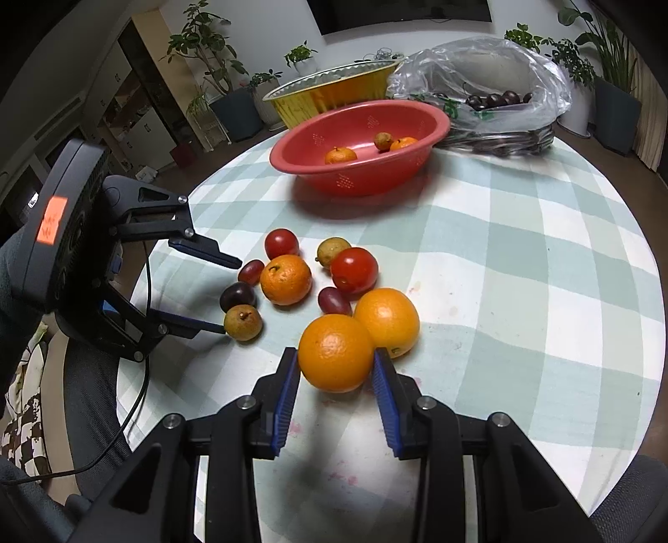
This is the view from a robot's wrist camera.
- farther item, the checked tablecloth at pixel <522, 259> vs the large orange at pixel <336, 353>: the checked tablecloth
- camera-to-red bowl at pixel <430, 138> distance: 0.18 m
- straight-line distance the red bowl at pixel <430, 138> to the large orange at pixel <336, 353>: 0.19 m
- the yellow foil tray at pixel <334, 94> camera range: 0.28 m
